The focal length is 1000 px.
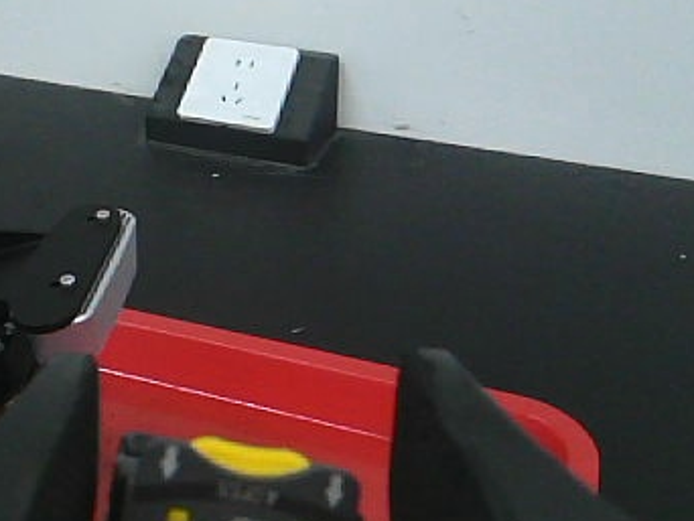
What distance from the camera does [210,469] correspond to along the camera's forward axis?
106 mm

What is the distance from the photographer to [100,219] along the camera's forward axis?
1.282ft

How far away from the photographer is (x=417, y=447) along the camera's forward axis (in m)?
0.108

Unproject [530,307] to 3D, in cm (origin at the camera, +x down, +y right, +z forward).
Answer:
(2.9, 11.7, 66.8)

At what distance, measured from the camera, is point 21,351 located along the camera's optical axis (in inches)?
14.42

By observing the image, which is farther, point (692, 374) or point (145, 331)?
point (692, 374)

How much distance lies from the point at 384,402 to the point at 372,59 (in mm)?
408

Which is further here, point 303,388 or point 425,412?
point 303,388

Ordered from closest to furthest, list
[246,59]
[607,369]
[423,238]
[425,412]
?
[425,412] < [607,369] < [423,238] < [246,59]

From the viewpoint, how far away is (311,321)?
638 millimetres

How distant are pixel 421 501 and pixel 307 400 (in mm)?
446

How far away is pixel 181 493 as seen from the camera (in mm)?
102

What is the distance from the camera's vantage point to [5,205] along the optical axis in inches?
29.08

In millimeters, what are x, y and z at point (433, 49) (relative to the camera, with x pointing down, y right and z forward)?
(-178, 73, 844)

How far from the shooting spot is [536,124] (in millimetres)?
856

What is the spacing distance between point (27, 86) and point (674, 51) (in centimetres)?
58.3

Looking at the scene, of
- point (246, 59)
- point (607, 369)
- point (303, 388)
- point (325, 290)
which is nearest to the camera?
point (303, 388)

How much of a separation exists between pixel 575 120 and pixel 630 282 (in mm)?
194

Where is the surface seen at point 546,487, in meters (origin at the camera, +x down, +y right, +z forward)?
(0.019, 0.017, 0.090)

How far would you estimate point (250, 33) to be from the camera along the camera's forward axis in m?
0.877

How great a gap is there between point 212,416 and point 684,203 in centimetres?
44.0

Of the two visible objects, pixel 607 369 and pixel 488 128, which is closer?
pixel 607 369

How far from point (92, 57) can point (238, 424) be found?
51.4 centimetres
